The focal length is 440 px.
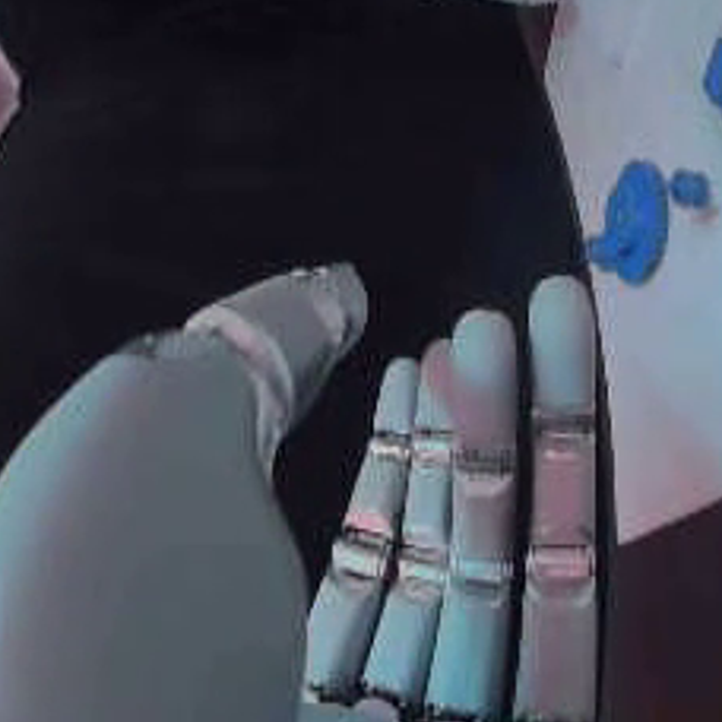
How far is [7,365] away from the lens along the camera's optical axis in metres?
0.841

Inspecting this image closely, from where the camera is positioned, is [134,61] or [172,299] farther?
[134,61]

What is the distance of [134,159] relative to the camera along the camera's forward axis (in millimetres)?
1055

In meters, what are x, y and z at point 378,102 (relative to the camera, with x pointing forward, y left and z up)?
(1.018, -0.059, 0.514)

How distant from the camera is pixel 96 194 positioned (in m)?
1.026

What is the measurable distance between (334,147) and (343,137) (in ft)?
0.106

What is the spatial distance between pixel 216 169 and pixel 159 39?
741 mm

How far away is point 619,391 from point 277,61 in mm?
1172

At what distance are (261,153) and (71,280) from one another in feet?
1.789

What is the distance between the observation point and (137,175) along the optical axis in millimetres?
1024

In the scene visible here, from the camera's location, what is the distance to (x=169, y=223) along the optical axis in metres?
0.939

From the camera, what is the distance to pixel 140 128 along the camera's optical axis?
1.109 metres

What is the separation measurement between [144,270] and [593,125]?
35.17 inches

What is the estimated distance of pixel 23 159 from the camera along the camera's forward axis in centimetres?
119.2

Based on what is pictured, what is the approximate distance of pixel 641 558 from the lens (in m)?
0.227

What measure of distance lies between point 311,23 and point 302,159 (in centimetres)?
50.8

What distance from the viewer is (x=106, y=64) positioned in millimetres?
1319

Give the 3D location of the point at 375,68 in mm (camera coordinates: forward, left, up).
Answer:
(1073, -61, 627)

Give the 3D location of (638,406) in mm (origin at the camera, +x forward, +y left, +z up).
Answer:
(256, -185, -17)
